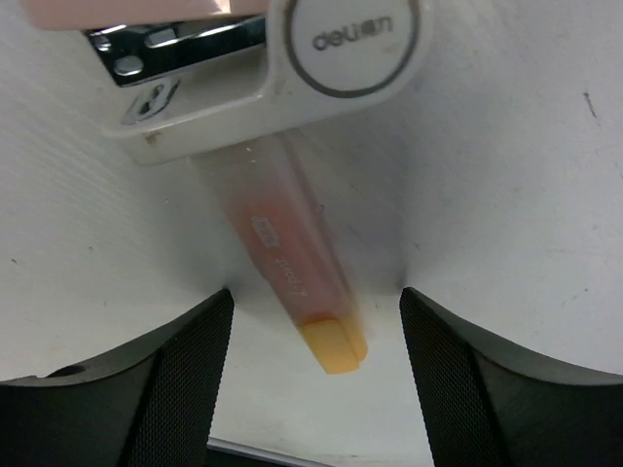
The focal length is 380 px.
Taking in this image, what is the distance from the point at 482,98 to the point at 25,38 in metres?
0.105

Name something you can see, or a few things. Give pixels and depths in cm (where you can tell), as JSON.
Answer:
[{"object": "pink eraser", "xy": [128, 9]}, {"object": "pink-orange marker", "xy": [287, 264], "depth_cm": 11.8}]

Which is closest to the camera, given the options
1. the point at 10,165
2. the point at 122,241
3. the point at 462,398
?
the point at 462,398

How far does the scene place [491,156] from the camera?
0.109m

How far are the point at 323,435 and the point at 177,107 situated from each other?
0.859ft

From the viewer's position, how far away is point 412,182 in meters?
0.114

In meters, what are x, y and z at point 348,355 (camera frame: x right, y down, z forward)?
(0.012, 0.047, 0.156)

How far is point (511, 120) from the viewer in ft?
0.331

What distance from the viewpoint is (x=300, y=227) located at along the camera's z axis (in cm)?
11.1

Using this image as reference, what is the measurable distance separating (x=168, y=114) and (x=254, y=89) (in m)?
0.017

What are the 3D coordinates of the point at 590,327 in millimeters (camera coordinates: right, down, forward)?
(131, 42, 183)

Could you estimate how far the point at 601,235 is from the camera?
5.33 inches

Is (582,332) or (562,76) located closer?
(562,76)

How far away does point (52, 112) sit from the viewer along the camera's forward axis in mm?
93

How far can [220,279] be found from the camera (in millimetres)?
142

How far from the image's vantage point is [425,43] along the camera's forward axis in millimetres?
62

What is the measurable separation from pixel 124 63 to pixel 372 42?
4.2 cm

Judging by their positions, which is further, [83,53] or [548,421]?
[83,53]
